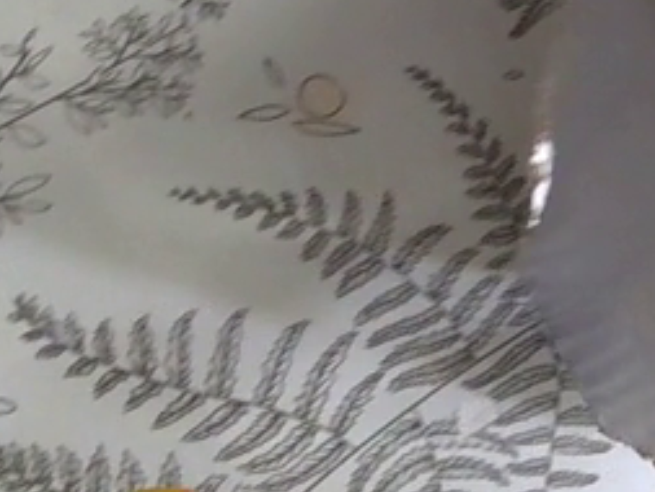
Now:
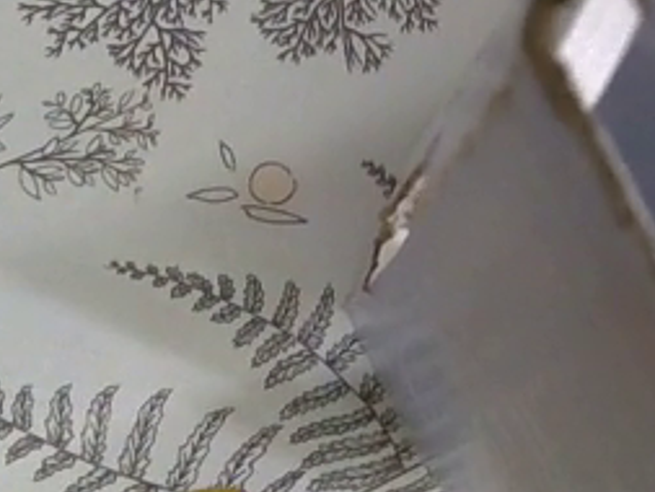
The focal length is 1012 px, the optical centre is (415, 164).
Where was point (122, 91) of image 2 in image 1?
[161, 15]
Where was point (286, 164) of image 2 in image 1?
[332, 75]
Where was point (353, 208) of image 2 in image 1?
[403, 113]
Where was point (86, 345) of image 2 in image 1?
[158, 275]
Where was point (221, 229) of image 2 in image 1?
[276, 146]
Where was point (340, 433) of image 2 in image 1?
[413, 333]
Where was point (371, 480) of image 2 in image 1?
[446, 373]
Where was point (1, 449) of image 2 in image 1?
[88, 385]
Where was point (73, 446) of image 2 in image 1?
[159, 374]
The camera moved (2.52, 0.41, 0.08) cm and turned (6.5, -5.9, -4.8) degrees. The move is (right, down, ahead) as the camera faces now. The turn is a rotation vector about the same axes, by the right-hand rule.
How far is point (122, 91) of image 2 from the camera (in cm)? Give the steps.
In image 1: (161, 15)
Lens distortion: small
With the camera's turn undone = (161, 15) rotated by (-6.5, 5.9, 4.8) degrees = (280, 117)
Parallax in x = 280 − 122 = 158 px
Pixels from centre = 280 − 415 = -135 px
Depth = (focal length × move right − pixels from centre × move ahead) ÷ parallax = (1012 × 2.52 − (-135) × 0.08) ÷ 158 = (2550.24 − (-10.8)) ÷ 158 = 2561.04 ÷ 158 = 16.2 cm
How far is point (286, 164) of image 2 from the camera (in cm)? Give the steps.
In image 1: (332, 75)
Lens distortion: small
With the camera's turn undone = (332, 75) rotated by (-6.5, 5.9, 4.8) degrees = (439, 188)
Parallax in x = 439 − 286 = 153 px
Pixels from centre = 439 − 415 = 24 px
Depth = (focal length × move right − pixels from centre × move ahead) ÷ parallax = (1012 × 2.52 − 24 × 0.08) ÷ 153 = (2550.24 − 1.92) ÷ 153 = 2548.32 ÷ 153 = 16.7 cm
